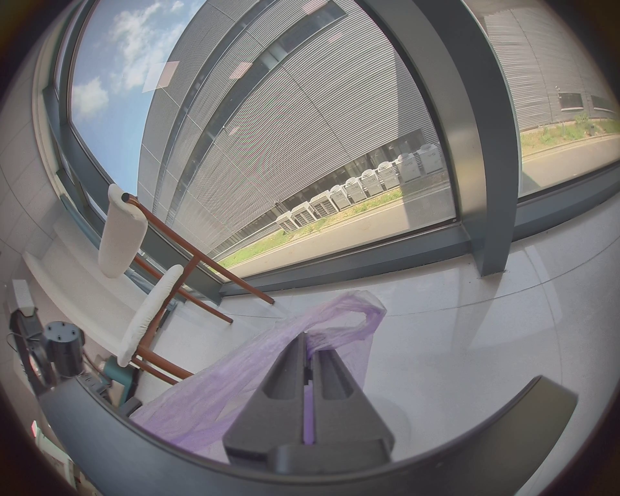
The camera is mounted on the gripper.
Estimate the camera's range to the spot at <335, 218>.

approximately 50.4 centimetres

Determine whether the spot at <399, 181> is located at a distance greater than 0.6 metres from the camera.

no

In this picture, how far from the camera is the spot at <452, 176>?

approximately 29.0 centimetres

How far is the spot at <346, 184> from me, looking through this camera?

approximately 41.3 centimetres

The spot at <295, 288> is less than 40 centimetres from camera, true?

no

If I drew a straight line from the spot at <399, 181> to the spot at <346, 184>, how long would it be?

approximately 13.5 centimetres

